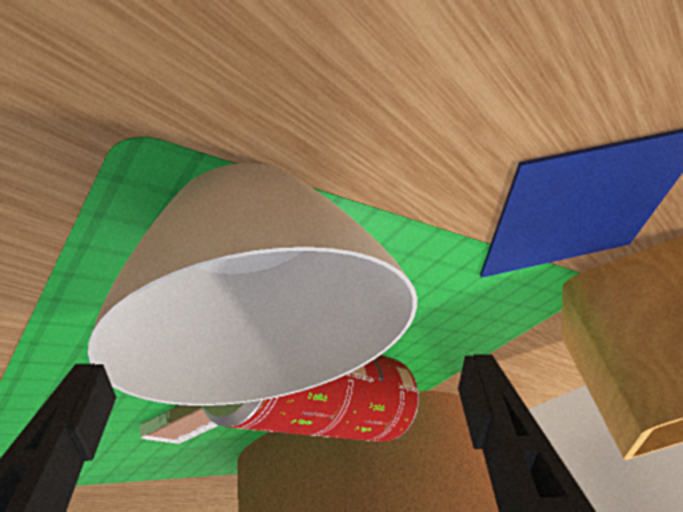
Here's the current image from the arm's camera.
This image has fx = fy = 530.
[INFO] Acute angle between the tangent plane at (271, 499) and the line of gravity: 4°
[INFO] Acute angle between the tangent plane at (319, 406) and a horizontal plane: 38°
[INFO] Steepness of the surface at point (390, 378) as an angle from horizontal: 87°
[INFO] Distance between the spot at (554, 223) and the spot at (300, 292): 13 cm
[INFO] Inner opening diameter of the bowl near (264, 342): 10 cm
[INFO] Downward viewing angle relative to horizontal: 33°
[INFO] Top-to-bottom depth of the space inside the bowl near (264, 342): 5 cm
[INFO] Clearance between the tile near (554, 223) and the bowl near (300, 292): 8 cm
